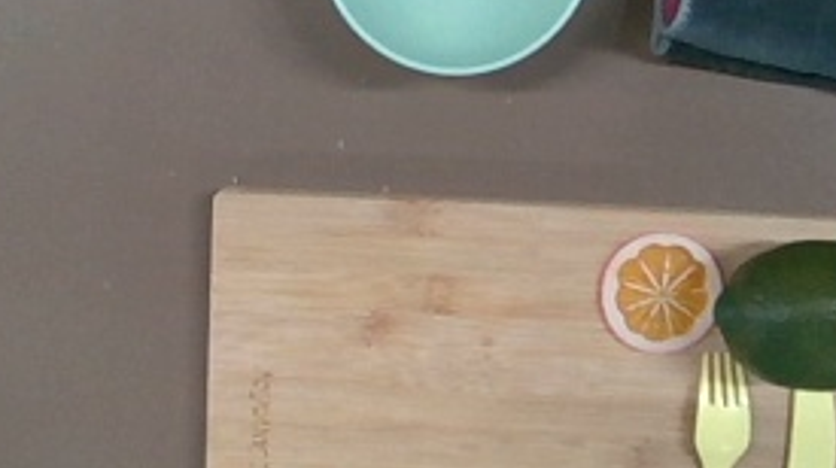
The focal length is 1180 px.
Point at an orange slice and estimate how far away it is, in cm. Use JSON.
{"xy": [661, 281], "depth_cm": 55.6}
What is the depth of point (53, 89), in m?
0.576
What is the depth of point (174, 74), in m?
0.573
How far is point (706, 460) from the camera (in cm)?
56.3
